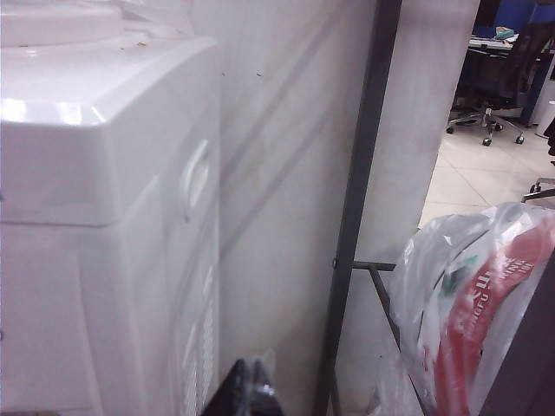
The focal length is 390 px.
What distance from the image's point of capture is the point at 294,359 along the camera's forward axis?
0.610 metres

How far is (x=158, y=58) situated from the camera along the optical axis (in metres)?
0.215

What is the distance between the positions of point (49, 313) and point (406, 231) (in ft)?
1.371

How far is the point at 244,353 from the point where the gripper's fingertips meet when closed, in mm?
544

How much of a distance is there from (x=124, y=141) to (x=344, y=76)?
30.9cm

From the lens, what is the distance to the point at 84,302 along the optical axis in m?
0.163

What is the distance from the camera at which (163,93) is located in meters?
0.198

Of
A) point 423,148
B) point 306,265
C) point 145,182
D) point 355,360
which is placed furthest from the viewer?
point 355,360

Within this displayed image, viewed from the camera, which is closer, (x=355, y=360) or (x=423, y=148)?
(x=423, y=148)

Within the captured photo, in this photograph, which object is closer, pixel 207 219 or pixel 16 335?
pixel 16 335

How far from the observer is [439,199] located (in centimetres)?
240.8

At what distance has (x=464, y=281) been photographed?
304 millimetres

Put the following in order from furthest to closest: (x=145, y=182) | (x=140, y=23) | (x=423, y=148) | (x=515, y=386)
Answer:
(x=423, y=148), (x=140, y=23), (x=515, y=386), (x=145, y=182)

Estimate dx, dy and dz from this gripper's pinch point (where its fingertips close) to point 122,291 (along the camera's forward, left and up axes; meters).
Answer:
(0.071, 0.058, 0.002)

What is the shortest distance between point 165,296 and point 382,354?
275 mm

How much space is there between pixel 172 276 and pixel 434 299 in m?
0.219

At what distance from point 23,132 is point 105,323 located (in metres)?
0.085

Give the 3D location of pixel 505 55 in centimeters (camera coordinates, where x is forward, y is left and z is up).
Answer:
(384.2, -216.2, 147.4)

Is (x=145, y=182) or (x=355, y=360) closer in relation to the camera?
(x=145, y=182)

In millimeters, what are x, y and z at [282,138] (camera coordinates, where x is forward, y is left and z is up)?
(443, 0, 77)

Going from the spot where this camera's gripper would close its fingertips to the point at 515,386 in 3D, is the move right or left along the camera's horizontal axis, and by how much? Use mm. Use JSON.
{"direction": "right", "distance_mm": 128}

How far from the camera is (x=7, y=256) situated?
150 mm

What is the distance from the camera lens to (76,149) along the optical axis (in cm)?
13.3

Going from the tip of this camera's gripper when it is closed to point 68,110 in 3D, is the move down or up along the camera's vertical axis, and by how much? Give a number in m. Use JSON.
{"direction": "up", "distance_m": 0.069}

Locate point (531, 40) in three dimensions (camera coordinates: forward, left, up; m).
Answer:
(3.519, -2.219, 1.487)

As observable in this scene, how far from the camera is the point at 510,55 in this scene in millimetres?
3719

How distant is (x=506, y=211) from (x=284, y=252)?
10.26 inches
